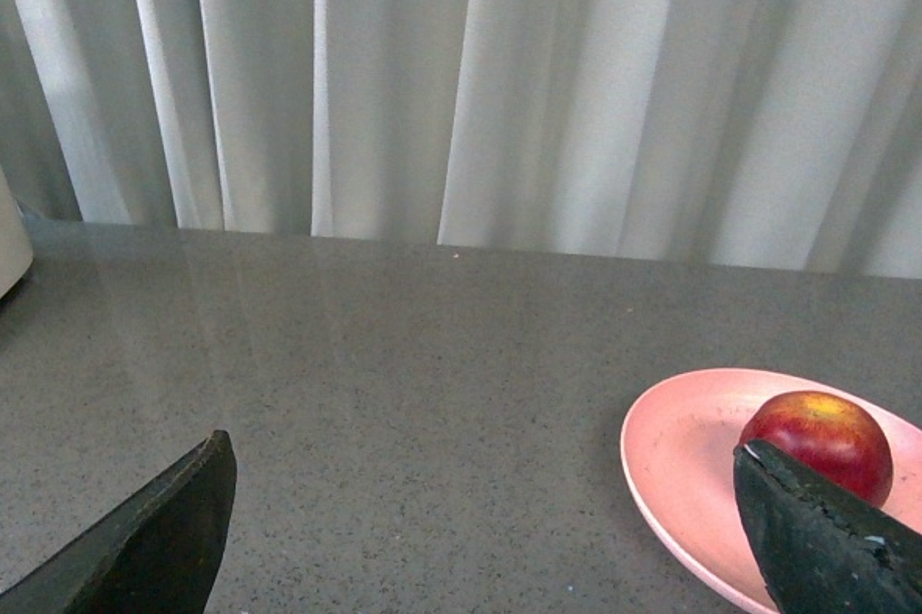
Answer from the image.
**Question:** How long is a straight line from the fingertips to the apple? No need to be exact. Write numbers in words.
**Answer:** Thirty-five centimetres

